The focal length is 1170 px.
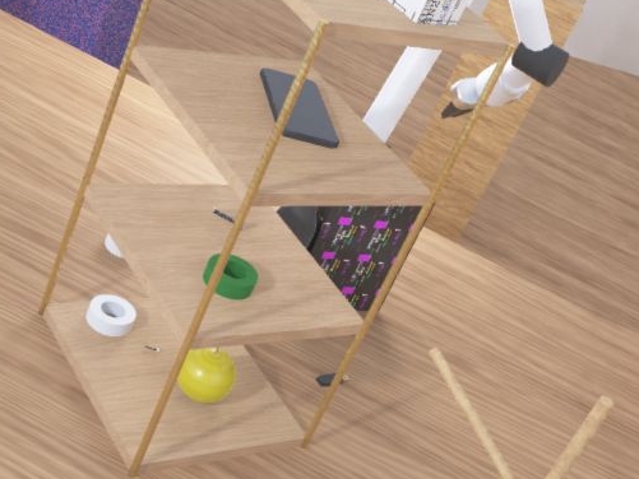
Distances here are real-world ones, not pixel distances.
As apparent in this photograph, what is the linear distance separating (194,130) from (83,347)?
1.201ft

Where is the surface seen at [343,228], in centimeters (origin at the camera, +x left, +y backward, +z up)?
(-3.3, -160.1, 1.5)

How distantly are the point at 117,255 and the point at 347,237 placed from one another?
1.035ft

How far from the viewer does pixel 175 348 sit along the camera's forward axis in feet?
4.784

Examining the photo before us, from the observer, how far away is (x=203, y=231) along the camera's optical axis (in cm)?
135.5

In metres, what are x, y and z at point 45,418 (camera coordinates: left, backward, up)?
(0.303, -1.294, -0.198)

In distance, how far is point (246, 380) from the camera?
1461 millimetres

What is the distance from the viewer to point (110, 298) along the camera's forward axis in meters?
1.458

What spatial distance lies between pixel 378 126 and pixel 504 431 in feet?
1.555

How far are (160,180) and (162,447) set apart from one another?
23.68 inches

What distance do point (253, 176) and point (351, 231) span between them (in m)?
0.506

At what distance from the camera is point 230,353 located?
58.76 inches

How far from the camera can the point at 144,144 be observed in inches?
73.98

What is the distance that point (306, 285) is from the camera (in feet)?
4.408

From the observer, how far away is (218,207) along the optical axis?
4.634 feet

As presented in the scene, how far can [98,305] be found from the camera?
1.439m

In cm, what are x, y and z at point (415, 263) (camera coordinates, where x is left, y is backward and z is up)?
(-15.6, -190.2, -3.8)
